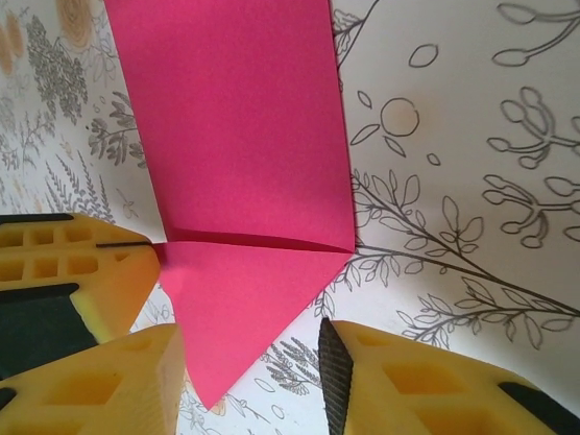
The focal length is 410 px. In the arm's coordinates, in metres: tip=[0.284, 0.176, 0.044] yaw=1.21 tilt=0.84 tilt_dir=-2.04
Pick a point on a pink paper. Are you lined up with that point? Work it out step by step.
Pink paper: pixel (221, 27)
Spot straight below the gripper: (345, 278)
Error right in the picture ≈ -0.047 m
Error up in the picture ≈ 0.068 m
Picture right, in the arm's axes = (cos(yaw), sin(yaw)) = (cos(1.21), sin(1.21)) = (0.353, 0.936)
Picture up, in the arm's axes = (-sin(yaw), cos(yaw)) = (-0.936, 0.353)
Move = error right · picture right + error up · picture up = -0.047 · (0.353, 0.936) + 0.068 · (-0.936, 0.353) = (-0.080, -0.020) m
Goal = tip + move = (0.284, 0.176) + (-0.080, -0.020) = (0.204, 0.156) m
Distance to move = √((-0.080)² + (-0.020)²) = 0.082 m
Lined up (within 0.02 m)? 0.082 ≥ 0.02, so no
